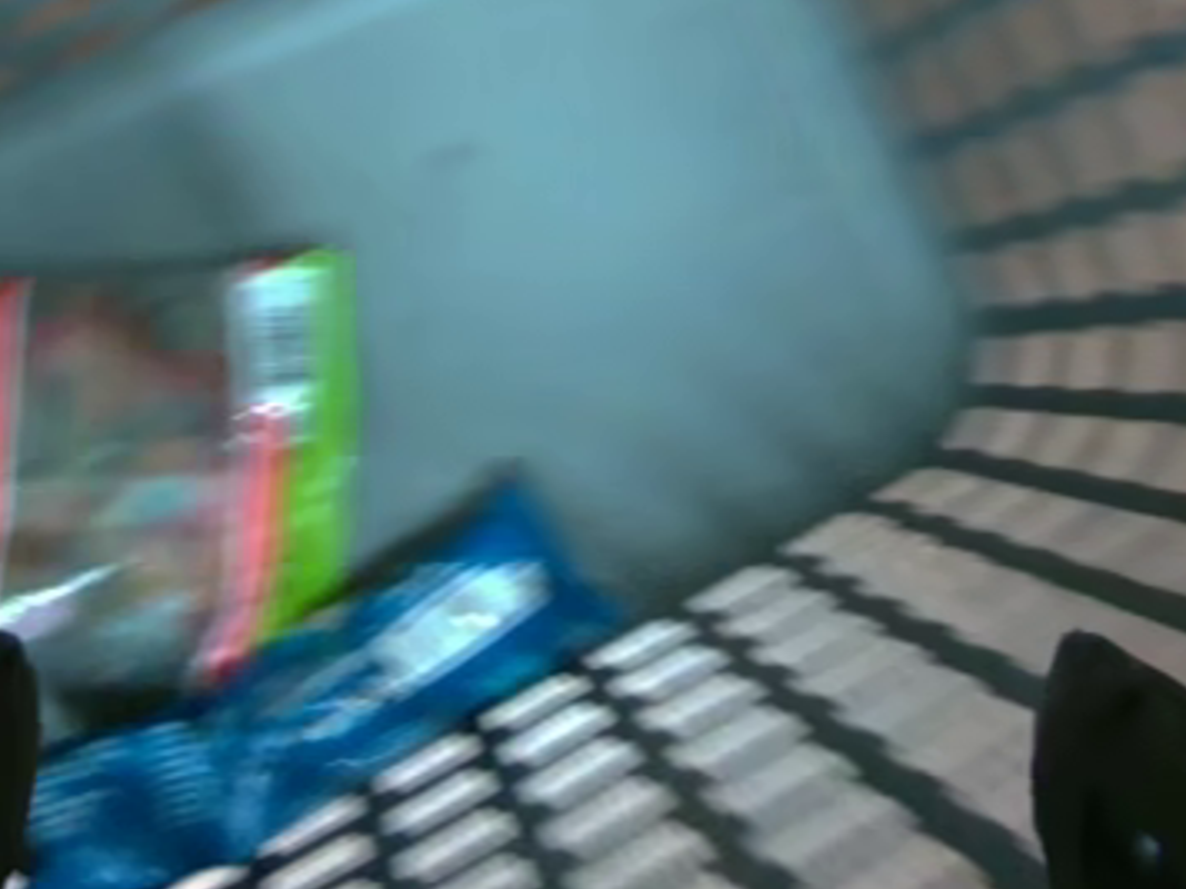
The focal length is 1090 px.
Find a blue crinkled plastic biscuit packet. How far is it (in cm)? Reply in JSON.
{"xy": [164, 797], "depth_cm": 29.2}
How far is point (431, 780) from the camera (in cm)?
29.1
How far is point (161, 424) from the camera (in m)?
0.306
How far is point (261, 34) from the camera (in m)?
0.343
